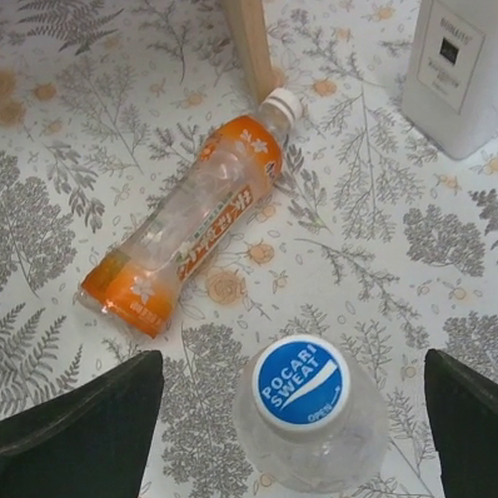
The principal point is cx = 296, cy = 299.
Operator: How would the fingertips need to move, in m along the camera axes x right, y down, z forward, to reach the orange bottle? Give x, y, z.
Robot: (-0.102, -0.030, 0.168)
